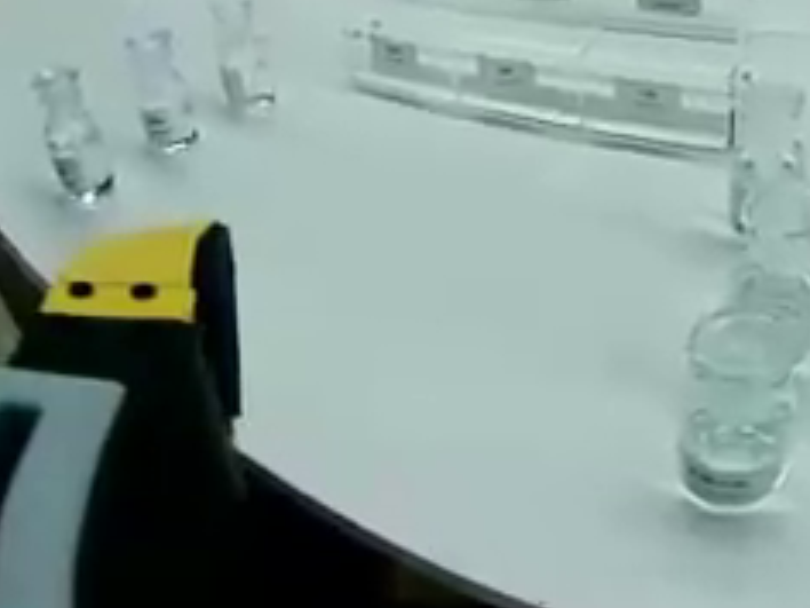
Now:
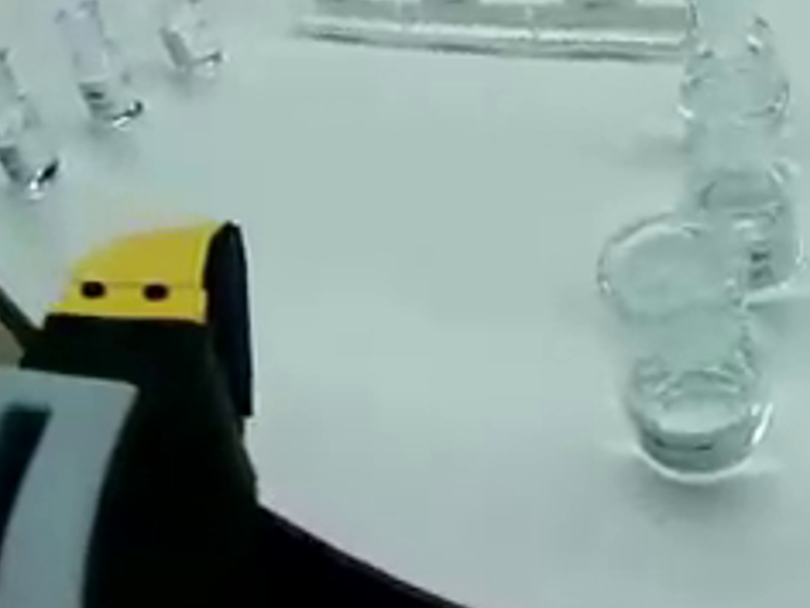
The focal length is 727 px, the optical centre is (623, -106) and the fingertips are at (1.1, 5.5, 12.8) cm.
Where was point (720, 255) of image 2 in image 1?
[782, 338]
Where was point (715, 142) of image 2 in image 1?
[762, 249]
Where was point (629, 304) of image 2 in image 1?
[712, 368]
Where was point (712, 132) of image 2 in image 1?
[762, 241]
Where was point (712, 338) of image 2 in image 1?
[753, 401]
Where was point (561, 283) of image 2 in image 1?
[613, 349]
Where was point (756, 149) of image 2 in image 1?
[797, 258]
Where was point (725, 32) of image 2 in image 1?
[765, 146]
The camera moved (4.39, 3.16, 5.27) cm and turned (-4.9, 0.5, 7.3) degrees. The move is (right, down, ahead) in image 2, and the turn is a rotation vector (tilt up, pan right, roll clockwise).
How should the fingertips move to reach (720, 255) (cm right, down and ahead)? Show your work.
In image 1: (782, 338)
Lens distortion: too large to triangulate
Depth ≈ 16.3 cm
Right of the camera ≈ 2.4 cm
Down from the camera ≈ 8.9 cm
From the fingertips = (right, down, depth) − fingertips = (2.4, 8.9, 16.3) − (1.1, 5.5, 12.8) = (1.3, 3.4, 3.5) cm
Between the fingers? no
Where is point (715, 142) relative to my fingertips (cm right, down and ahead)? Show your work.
In image 1: (762, 249)
Lens distortion: too large to triangulate
Depth ≈ 22.8 cm
Right of the camera ≈ 3.0 cm
Down from the camera ≈ 8.2 cm
From the fingertips = (right, down, depth) − fingertips = (3.0, 8.2, 22.8) − (1.1, 5.5, 12.8) = (1.9, 2.7, 10.0) cm
Between the fingers? no
